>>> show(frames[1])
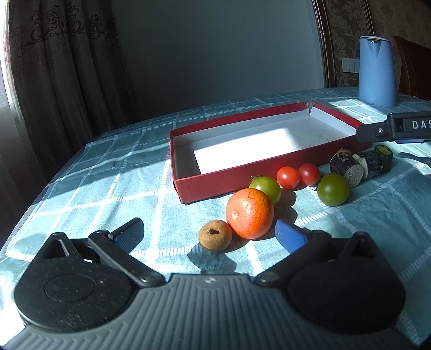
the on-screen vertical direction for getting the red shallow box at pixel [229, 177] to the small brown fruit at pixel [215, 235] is down
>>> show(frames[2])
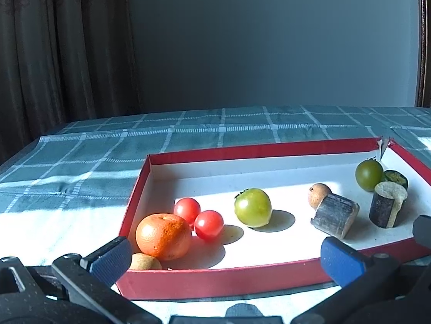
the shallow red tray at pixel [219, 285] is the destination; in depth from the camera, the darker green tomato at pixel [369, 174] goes closer
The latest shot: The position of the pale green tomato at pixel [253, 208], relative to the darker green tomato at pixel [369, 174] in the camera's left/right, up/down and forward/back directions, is 0.13 meters left, 0.03 meters down and 0.04 meters back.
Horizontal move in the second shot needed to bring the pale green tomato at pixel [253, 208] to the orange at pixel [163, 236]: left.
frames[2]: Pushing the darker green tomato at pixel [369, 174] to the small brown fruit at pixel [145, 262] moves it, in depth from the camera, closer
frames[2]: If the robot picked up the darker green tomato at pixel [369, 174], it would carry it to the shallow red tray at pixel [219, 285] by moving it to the left in the frame.
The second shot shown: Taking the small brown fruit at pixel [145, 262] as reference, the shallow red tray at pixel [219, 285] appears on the right side in the photo.
